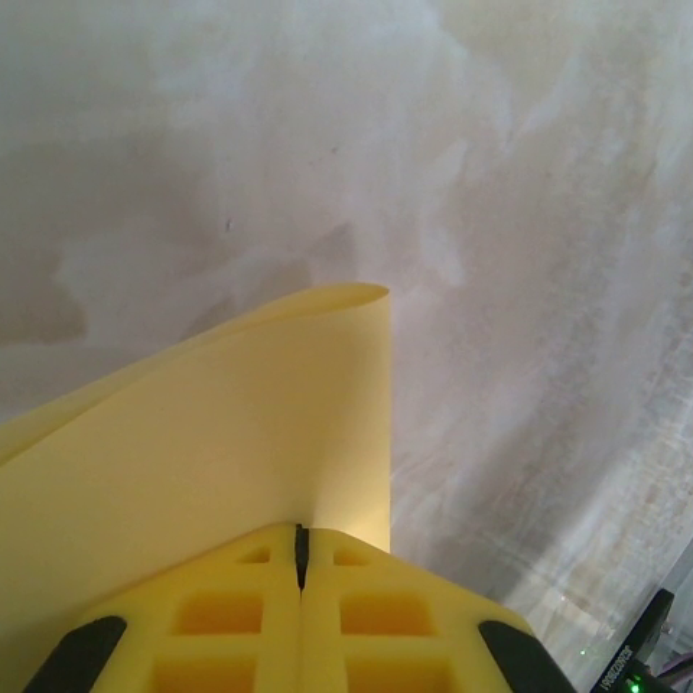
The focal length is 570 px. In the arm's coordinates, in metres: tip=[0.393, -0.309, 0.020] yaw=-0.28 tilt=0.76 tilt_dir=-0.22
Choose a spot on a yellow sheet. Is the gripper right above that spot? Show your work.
Yellow sheet: pixel (251, 426)
Where the gripper would land: (291, 550)
Gap right in the image: about -0.008 m
Gap up in the image: about 0.028 m
Image right, in the arm's axes = (cos(yaw), sin(yaw)) = (cos(-0.28), sin(-0.28)) = (0.961, -0.276)
Image up, in the arm's axes = (-sin(yaw), cos(yaw)) = (0.276, 0.961)
Move = gap right * image right + gap up * image up = -0.008 * (0.961, -0.276) + 0.028 * (0.276, 0.961) = (0.000, 0.029) m
Target = tip + move = (0.393, -0.309) + (0.000, 0.029) = (0.393, -0.280) m
Length of the move = sqrt(0.000^2 + 0.029^2) = 0.029 m
Lined up (within 0.02 m)? 0.029 >= 0.02, so no
